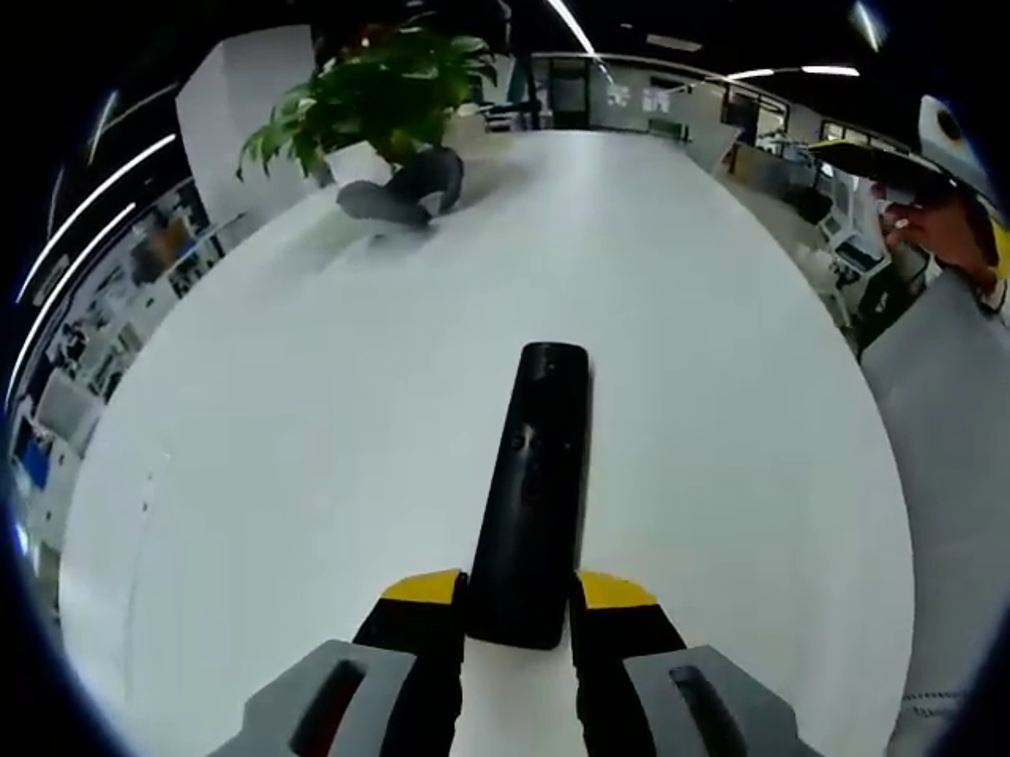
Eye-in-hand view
**Give me the width of the black remote control, please.**
The black remote control: about 3.8cm.

**Out of the black remote control and the white counter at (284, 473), which one is the farther away?**
The white counter.

